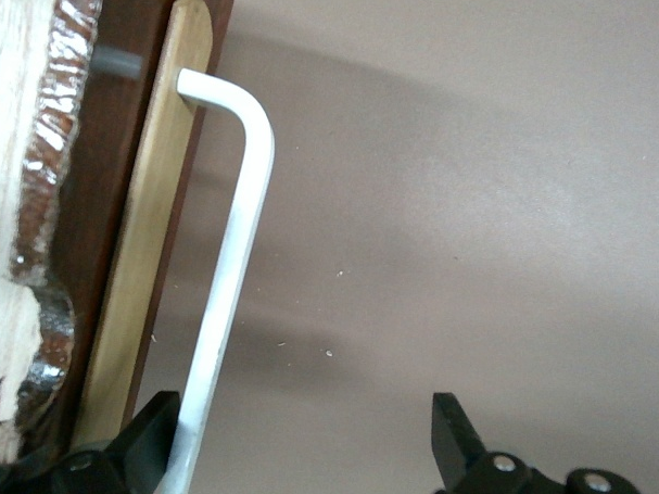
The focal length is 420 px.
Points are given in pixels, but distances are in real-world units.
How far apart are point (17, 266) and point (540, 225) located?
26.6 cm

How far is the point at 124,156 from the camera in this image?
4.86 inches

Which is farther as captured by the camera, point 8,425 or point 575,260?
point 575,260

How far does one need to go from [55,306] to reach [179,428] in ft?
0.17

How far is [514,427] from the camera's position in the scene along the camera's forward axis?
27.3 centimetres

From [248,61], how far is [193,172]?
0.08 m

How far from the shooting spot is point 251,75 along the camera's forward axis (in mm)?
266

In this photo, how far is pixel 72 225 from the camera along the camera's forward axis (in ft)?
0.36

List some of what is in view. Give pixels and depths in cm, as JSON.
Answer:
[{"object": "handle", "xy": [240, 229], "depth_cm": 12.4}]

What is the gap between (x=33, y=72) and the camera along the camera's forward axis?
0.10 meters

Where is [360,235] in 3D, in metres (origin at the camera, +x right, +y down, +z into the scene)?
(0.020, -0.008, 0.270)

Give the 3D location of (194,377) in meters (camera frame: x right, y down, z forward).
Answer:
(-0.041, 0.040, 0.128)

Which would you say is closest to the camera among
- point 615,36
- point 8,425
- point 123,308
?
point 8,425

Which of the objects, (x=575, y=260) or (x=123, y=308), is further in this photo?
(x=575, y=260)

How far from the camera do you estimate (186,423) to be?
0.13 m

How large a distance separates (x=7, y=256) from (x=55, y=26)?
5.7cm

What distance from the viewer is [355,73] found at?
26.3 centimetres

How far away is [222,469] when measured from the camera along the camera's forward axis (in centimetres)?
28.3
